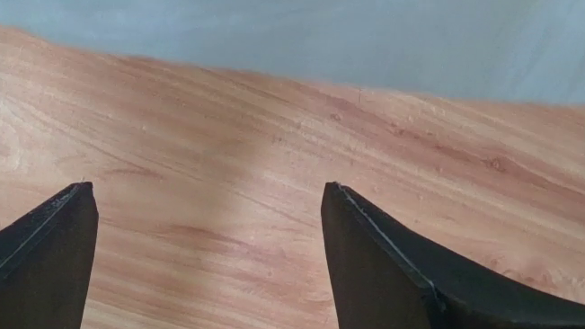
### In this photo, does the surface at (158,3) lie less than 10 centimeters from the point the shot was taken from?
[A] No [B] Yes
A

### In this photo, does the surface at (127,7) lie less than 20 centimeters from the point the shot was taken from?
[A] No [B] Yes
A

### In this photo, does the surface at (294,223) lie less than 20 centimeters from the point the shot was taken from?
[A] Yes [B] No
B

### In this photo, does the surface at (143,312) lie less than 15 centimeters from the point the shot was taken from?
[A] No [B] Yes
A

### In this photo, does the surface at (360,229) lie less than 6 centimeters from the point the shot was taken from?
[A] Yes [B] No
B

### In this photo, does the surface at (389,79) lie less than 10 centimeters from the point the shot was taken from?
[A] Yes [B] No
B

